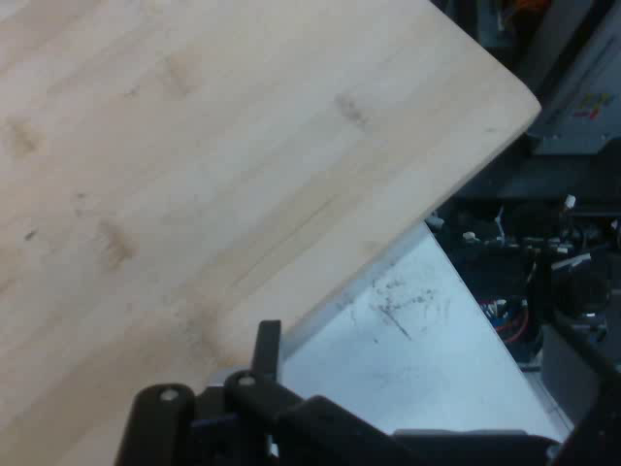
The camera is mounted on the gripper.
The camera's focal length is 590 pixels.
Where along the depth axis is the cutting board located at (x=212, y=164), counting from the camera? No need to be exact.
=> 280 mm
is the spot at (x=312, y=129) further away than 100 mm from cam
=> yep
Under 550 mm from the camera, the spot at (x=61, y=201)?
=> yep
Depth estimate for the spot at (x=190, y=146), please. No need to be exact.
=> 284 mm
